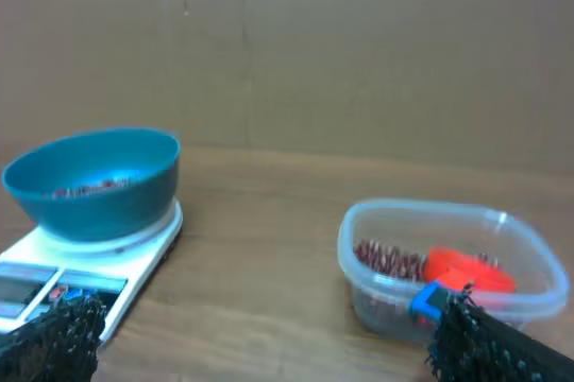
Which lies nearer to the arm's fingertips, the scale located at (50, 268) or the red-orange scoop? Answer: the red-orange scoop
Would the gripper still be short of the bowl located at (121, 153) after advancing 80cm in the direction it points? Answer: no
So is the bowl located at (121, 153) left of the fingers, or right of them? Answer: left
